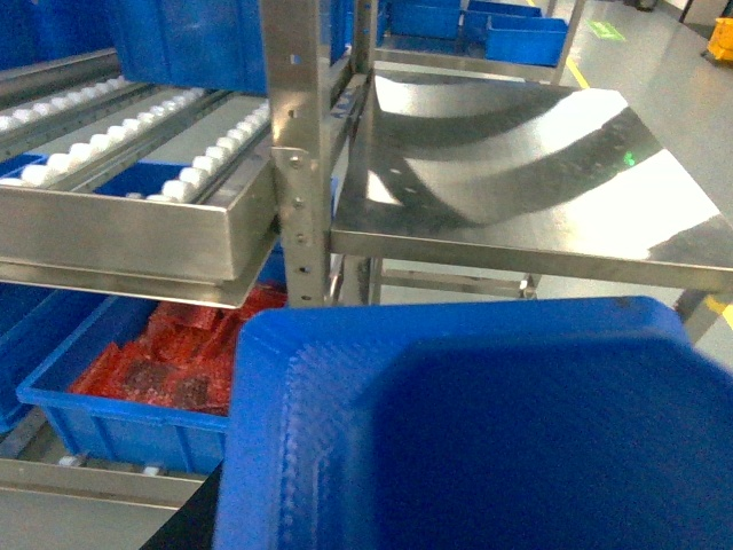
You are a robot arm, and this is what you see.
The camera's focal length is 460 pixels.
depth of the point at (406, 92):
0.97 m
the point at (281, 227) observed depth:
0.53 m
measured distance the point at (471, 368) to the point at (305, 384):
0.03 m
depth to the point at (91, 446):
0.76 m
